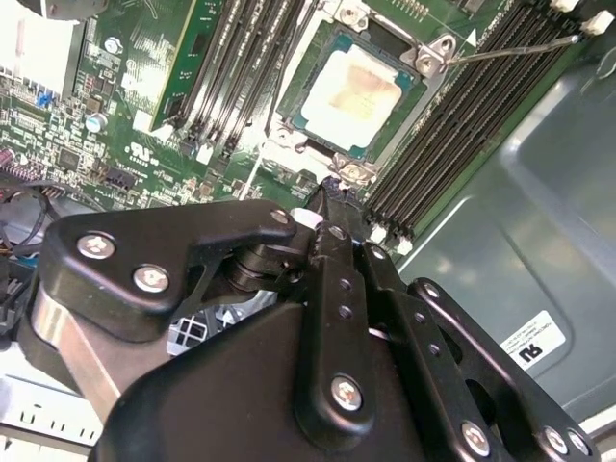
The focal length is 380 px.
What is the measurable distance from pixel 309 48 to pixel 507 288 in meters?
0.15

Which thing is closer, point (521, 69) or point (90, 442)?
point (521, 69)

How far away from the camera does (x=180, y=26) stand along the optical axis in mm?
189

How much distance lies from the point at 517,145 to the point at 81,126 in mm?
250

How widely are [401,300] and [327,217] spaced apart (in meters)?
0.05

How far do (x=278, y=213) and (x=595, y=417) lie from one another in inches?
4.59

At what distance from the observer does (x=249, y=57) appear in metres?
0.20

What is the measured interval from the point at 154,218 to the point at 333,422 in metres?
0.06

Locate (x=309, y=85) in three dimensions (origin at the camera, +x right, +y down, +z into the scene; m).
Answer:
(0.002, -0.076, 0.202)

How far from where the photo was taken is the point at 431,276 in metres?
0.23

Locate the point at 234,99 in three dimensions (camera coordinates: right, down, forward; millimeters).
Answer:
(-39, -70, 207)

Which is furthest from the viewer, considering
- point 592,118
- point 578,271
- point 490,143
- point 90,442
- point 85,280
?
point 90,442

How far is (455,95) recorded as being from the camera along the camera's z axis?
0.20 meters

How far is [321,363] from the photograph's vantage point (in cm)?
6.6

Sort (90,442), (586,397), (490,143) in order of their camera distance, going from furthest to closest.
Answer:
(90,442)
(490,143)
(586,397)

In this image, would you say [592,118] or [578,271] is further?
[592,118]

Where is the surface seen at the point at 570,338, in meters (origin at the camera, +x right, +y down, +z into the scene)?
(0.099, 0.041, 0.142)

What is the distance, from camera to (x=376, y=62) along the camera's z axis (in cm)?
19.1

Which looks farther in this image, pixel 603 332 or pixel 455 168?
pixel 455 168

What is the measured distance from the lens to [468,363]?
10.1 cm

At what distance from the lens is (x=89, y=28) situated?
190mm

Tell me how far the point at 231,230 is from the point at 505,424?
80mm

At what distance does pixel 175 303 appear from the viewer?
69mm
